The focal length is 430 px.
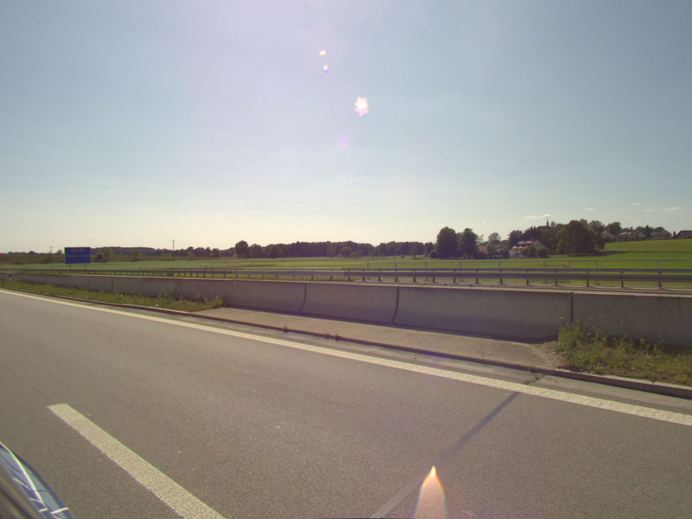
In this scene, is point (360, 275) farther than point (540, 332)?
Yes

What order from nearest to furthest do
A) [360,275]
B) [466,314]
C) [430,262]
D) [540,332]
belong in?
1. [540,332]
2. [466,314]
3. [430,262]
4. [360,275]

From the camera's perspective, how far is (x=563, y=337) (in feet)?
21.8

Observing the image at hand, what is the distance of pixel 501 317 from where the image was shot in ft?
24.6

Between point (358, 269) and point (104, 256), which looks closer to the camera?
point (358, 269)

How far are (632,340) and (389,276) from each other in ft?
65.3

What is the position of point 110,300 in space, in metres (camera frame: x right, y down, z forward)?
(-9.71, 1.67, 18.39)

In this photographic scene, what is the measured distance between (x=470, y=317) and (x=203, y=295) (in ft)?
32.7

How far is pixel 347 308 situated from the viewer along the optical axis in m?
10.1

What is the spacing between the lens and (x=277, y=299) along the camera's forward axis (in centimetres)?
1201

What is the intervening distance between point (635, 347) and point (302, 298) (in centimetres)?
757

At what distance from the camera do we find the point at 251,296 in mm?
12905

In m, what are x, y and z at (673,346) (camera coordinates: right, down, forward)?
(4.43, 1.14, 5.62)

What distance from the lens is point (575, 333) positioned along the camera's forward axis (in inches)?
248

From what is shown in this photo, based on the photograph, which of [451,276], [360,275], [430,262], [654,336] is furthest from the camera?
[360,275]

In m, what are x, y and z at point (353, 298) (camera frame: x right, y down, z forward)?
(0.19, 0.87, 10.02)

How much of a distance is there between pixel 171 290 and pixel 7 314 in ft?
16.1

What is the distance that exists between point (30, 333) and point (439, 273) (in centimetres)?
1805

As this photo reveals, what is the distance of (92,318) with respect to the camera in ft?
41.8

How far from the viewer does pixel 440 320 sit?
8239 mm

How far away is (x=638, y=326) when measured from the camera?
604 cm

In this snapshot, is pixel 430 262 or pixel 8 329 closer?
pixel 8 329

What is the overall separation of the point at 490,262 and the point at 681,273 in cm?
841
